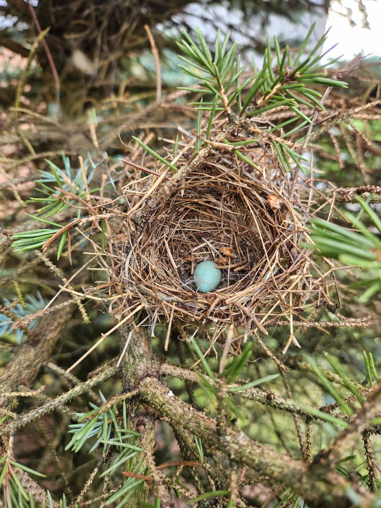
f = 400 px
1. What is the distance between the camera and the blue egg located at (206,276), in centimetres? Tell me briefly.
Approximately 23 centimetres.
